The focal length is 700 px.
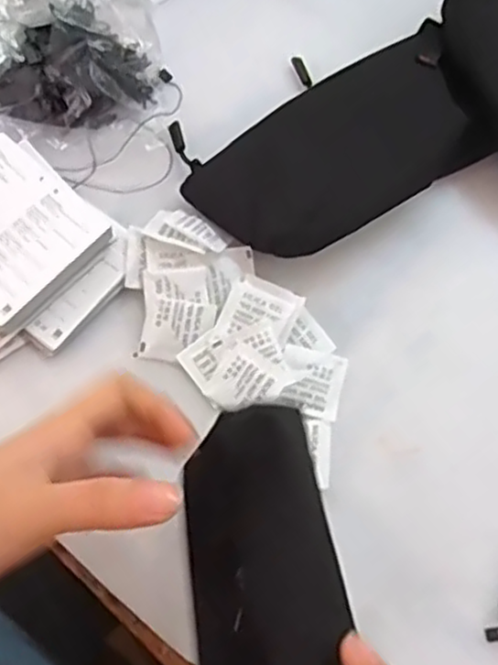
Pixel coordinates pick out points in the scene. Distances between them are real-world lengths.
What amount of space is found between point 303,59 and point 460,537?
34.4 cm

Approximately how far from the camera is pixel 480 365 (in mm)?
450

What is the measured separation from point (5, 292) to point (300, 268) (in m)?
0.182

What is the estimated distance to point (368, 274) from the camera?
1.499ft

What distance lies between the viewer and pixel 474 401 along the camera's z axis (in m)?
0.441

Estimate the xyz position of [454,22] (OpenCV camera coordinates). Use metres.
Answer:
(0.142, -0.214, 0.484)

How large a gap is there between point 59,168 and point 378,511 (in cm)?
30.3

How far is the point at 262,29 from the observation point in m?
0.521

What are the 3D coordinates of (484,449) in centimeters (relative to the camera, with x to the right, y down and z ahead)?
(14.3, 7.1, 42.9)

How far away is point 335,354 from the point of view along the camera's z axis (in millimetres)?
433

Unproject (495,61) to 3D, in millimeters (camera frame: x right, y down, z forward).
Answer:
(165, -182, 471)

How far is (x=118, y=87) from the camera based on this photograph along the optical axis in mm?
473

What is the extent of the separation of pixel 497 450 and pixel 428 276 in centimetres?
11.9

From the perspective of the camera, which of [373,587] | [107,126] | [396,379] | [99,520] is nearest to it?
[99,520]

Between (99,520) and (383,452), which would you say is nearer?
(99,520)

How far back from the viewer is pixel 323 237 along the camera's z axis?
17.30 inches

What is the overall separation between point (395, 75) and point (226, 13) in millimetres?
144

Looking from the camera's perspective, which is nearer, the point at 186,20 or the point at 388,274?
the point at 388,274

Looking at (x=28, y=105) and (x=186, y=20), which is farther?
(x=186, y=20)

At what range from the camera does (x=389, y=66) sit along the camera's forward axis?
47.9 centimetres

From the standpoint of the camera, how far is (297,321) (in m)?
0.434

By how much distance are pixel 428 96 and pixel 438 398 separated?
198 mm

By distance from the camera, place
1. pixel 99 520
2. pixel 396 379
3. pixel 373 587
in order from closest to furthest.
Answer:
1. pixel 99 520
2. pixel 373 587
3. pixel 396 379
